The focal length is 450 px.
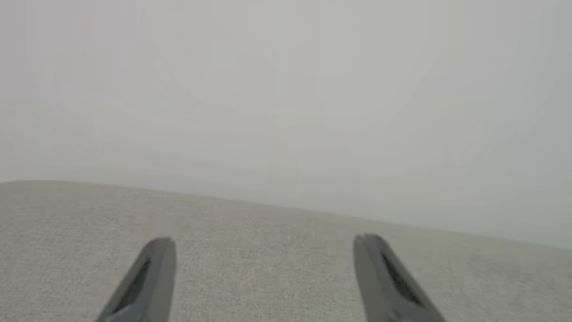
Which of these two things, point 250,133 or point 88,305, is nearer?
point 88,305

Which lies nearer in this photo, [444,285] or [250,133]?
[444,285]

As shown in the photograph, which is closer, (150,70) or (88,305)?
(88,305)

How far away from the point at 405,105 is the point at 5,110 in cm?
47.8

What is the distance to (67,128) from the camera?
0.54 metres

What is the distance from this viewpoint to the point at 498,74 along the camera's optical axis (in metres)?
0.51

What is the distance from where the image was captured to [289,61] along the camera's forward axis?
0.51 m

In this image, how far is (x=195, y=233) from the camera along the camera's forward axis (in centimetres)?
39.9

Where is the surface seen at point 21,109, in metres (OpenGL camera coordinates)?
(-0.319, 0.062, -0.532)

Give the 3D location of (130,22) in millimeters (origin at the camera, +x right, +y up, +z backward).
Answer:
(-169, 151, -490)

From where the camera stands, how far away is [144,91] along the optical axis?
520 mm

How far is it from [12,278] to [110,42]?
27.9 cm

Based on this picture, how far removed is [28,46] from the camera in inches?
19.74

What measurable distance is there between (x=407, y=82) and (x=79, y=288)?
1.286 ft

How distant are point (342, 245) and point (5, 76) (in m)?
0.43

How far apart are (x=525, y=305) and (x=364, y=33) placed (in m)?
0.31

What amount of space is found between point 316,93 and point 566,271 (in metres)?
0.30

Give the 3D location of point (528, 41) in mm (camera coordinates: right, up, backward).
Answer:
(265, 130, -502)

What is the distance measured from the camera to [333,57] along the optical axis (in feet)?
1.65

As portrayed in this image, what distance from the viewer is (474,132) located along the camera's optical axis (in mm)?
541

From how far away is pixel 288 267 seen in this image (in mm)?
357
